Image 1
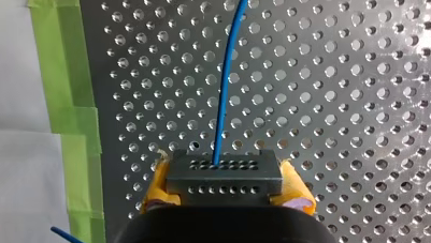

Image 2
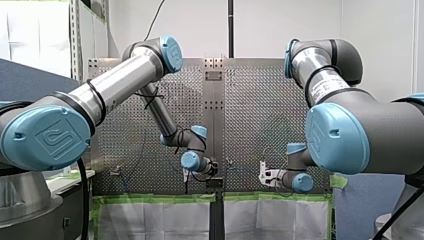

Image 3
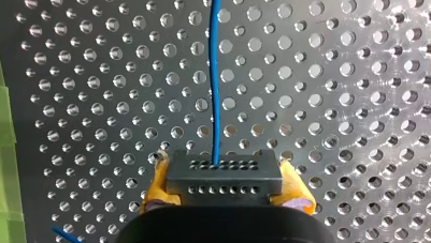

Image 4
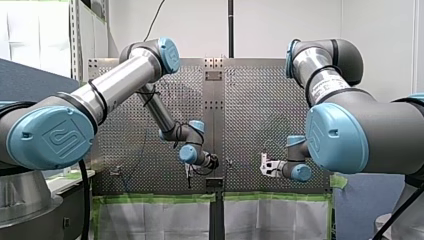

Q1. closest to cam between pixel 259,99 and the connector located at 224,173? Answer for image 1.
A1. The connector located at 224,173.

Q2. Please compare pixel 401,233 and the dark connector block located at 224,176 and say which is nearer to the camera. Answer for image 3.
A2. The dark connector block located at 224,176.

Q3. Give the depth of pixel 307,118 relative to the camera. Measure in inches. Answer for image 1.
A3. ~10.9 in.

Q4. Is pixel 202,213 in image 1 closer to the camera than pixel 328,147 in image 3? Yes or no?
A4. Yes.

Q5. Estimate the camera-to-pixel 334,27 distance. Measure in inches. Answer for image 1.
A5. ~10.2 in.

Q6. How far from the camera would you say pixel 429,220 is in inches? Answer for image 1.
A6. ~10.7 in.

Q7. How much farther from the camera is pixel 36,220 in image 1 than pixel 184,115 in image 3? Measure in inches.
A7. 4.4 in.

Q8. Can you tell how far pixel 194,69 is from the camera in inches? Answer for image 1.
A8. ~11.3 in.

